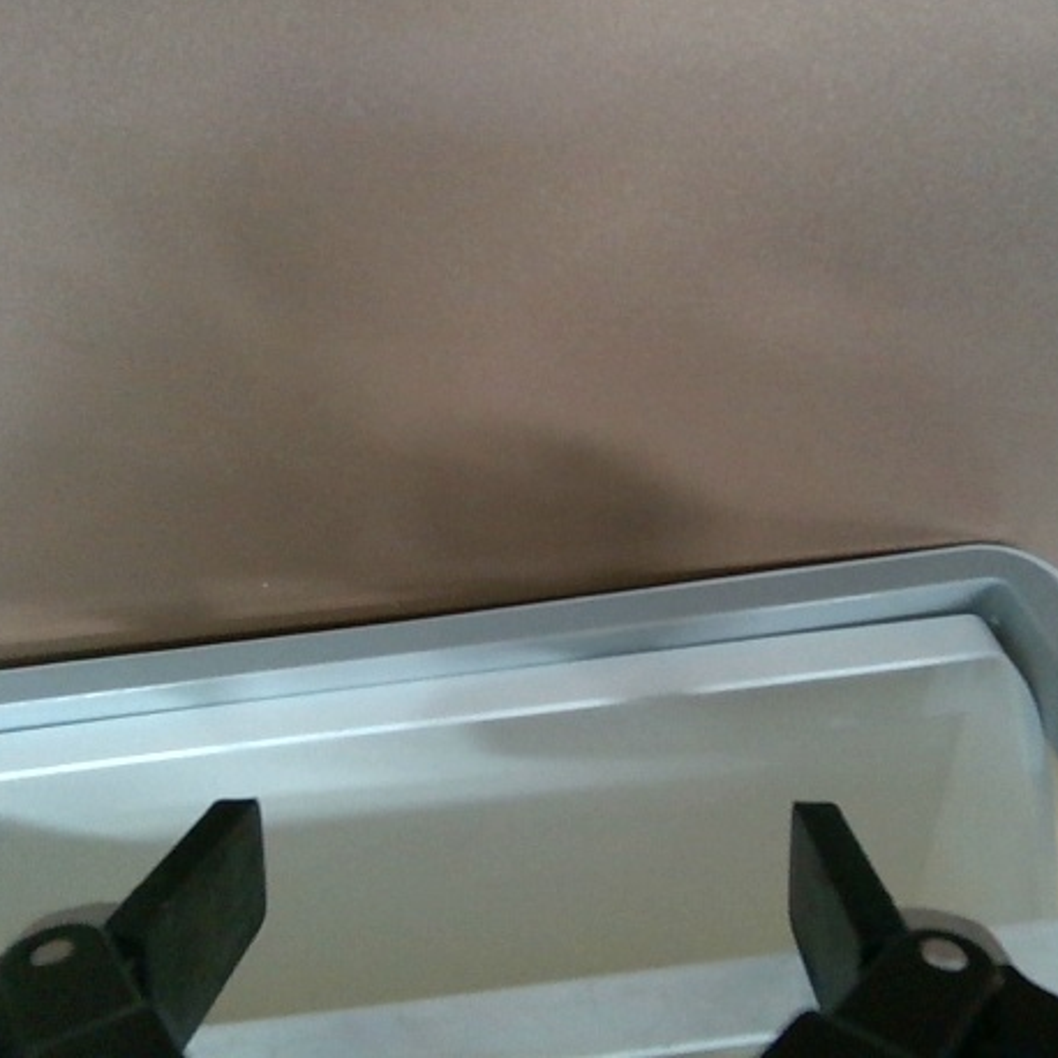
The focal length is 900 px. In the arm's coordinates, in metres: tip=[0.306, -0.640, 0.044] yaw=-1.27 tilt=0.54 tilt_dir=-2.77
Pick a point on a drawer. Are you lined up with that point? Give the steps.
Drawer: at (530, 643)
Spot straight below the gripper: (526, 731)
Error right in the picture ~ 0.001 m
Error up in the picture ~ 0.013 m
Picture right, in the arm's axes = (cos(yaw), sin(yaw)) = (cos(-1.27), sin(-1.27)) = (0.296, -0.955)
Picture up, in the arm's axes = (-sin(yaw), cos(yaw)) = (0.955, 0.296)
Move = error right * picture right + error up * picture up = 0.001 * (0.296, -0.955) + 0.013 * (0.955, 0.296) = (0.013, 0.003) m
Goal = tip + move = (0.306, -0.640) + (0.013, 0.003) = (0.319, -0.637) m
Distance to move = sqrt(0.013**2 + 0.003**2) = 0.013 m
Lined up (within 0.02 m)? 0.013 < 0.02, so yes
